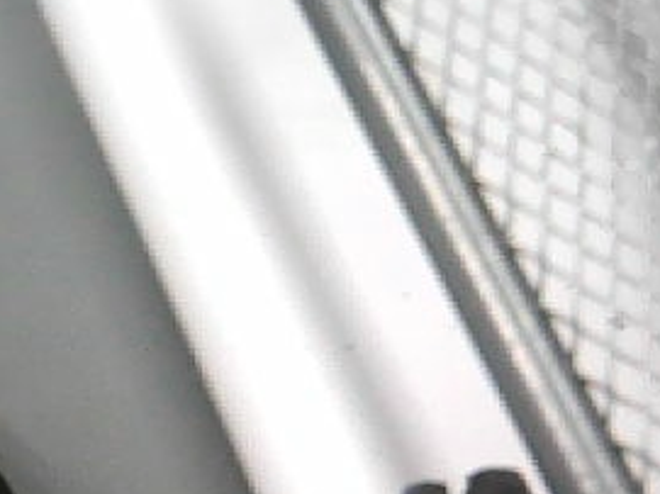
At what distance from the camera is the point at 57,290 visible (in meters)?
0.989

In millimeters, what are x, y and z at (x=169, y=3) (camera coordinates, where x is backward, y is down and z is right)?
(-219, -44, -28)

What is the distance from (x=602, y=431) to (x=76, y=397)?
2.926 ft

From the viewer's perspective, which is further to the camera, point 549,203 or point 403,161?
point 549,203

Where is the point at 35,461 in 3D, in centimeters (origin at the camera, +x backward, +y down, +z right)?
(-95.6, 16.5, -22.5)

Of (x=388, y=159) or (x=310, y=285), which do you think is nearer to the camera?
(x=388, y=159)

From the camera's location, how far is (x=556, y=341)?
0.112m

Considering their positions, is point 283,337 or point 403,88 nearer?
point 403,88

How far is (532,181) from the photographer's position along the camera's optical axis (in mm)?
205

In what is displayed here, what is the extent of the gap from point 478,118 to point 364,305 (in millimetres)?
38

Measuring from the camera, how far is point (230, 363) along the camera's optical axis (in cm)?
20.3

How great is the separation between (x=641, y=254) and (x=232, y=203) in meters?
0.071

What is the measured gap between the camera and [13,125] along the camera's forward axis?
101.5 cm

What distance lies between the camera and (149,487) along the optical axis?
3.111 ft

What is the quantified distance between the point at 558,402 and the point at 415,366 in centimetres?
9.1

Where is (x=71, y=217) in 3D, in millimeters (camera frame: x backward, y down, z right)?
(-1001, -24, -207)

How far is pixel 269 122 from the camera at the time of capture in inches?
8.37

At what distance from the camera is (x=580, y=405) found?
11.1cm

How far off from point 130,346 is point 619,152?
2.633 feet

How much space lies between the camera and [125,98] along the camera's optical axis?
214 millimetres

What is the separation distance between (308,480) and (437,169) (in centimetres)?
9.3
